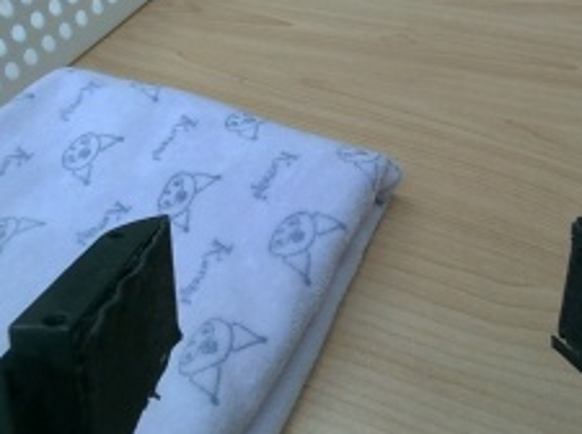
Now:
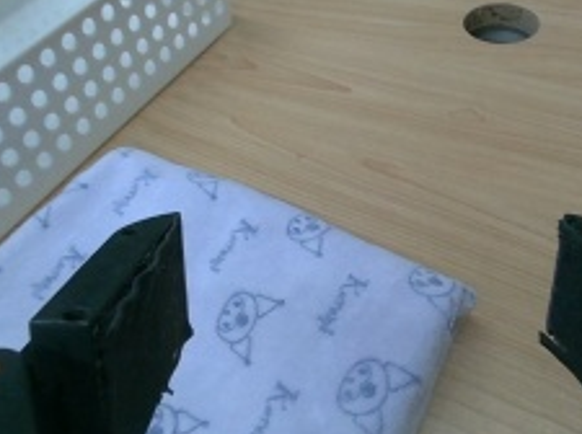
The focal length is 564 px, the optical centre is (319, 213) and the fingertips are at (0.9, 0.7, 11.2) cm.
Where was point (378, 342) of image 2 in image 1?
[307, 199]
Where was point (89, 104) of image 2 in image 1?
[36, 35]
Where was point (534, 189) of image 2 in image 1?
[460, 94]
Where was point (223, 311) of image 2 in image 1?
[164, 191]
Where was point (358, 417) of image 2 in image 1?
[287, 257]
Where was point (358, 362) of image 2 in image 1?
[288, 217]
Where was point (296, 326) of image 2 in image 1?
[231, 195]
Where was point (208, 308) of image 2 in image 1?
[148, 193]
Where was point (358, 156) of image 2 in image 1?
[297, 76]
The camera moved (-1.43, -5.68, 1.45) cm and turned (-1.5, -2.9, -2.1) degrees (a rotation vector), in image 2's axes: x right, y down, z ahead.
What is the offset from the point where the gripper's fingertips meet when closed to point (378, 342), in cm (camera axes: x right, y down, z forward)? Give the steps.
Same point in image 1: (307, 199)
Lens distortion: small
Without the rotation = (307, 199) rotated by (1.5, 2.9, 2.1) degrees = (336, 184)
Parallax in y = 184 − 342 = -158 px
Pixels from centre = 184 − 213 = -29 px
Depth = (focal length × move down − pixels from centre × move ahead) / parallax = (564 × (-5.68) − (-29) × 1.45) / (-158) = (-3203.52 − (-42.05)) / (-158) = -3161.47 / (-158) = 20.0 cm
Right of the camera = (x − centre x) × depth / focal length = (378 − 319) × 20.0 / 564 = 2.1 cm
Down from the camera = (y − centre y) × depth / focal length = (342 − 213) × 20.0 / 564 = 4.6 cm
Offset = (right, down, depth) − fingertips = (2.1, 4.6, 20.0) − (0.9, 0.7, 11.2) = (1.2, 3.9, 8.8) cm
Is that point where the fingertips would close? no
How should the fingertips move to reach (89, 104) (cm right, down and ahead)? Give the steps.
Same point in image 1: (36, 35)
Lens distortion: small
Without the rotation = (36, 35) rotated by (1.5, 2.9, 2.1) degrees = (75, 13)
Parallax in y = 13 − 104 = -91 px
Pixels from centre = 13 − 213 = -200 px
Depth = (focal length × move down − pixels from centre × move ahead) / parallax = (564 × (-5.68) − (-200) × 1.45) / (-91) = (-3203.52 − (-290)) / (-91) = -2913.52 / (-91) = 32.0 cm
Right of the camera = (x − centre x) × depth / focal length = (89 − 319) × 32.0 / 564 = -13.0 cm
Down from the camera = (y − centre y) × depth / focal length = (104 − 213) × 32.0 / 564 = -6.2 cm
Offset = (right, down, depth) − fingertips = (-13.0, -6.2, 32.0) − (0.9, 0.7, 11.2) = (-13.9, -6.9, 20.8) cm
Is that point where the fingertips would close? no
